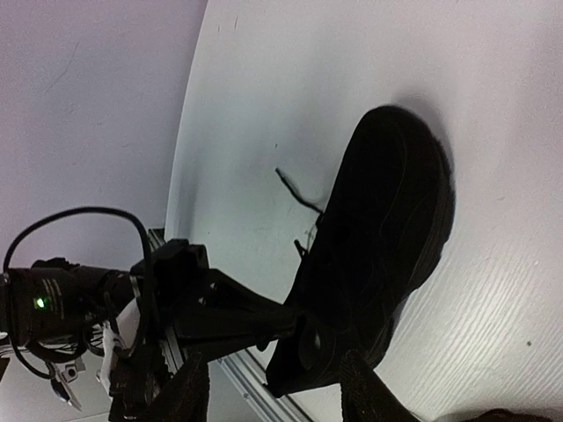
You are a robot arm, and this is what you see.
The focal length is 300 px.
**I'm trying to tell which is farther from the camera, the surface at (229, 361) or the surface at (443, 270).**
The surface at (229, 361).

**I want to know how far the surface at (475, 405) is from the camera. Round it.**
20 cm.

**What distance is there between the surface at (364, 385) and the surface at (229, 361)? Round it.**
50 cm.

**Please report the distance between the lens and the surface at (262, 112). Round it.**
41 cm.

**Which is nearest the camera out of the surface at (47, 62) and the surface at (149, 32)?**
The surface at (47, 62).

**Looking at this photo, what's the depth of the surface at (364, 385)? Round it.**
7 cm.

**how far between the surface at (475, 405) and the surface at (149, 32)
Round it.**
78 cm.

